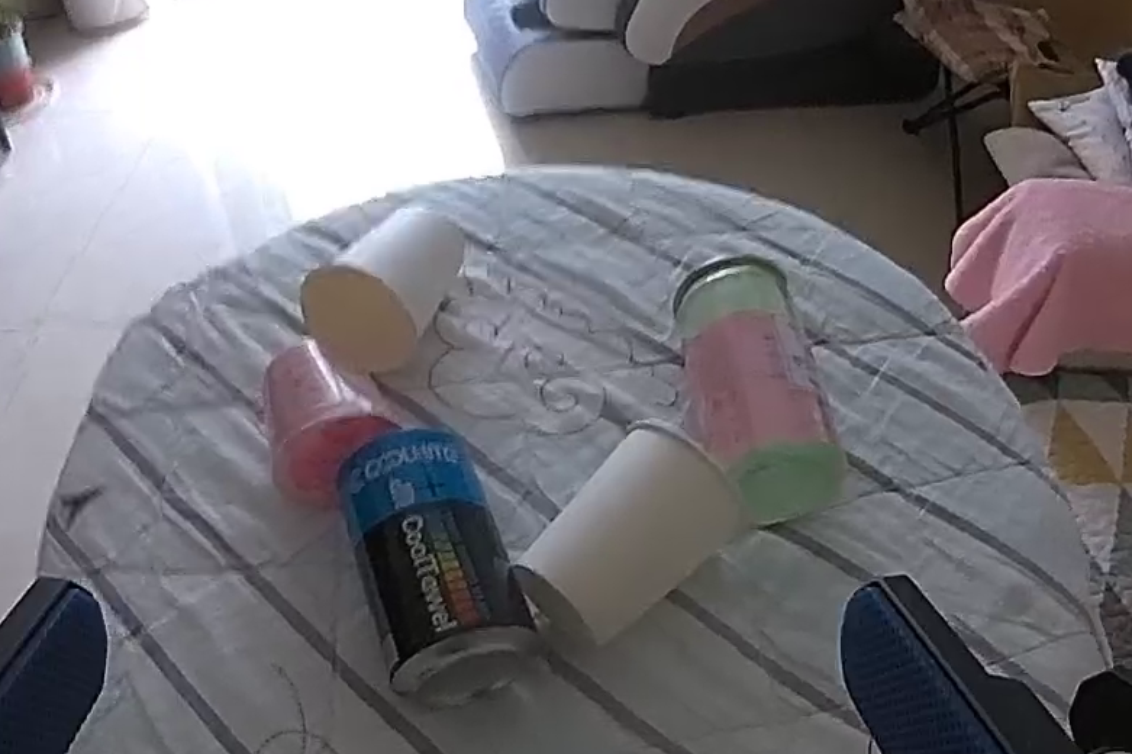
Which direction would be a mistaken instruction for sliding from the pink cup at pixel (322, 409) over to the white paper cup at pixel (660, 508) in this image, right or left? left
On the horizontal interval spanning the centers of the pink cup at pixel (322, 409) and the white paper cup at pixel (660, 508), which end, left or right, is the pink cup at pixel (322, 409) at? left
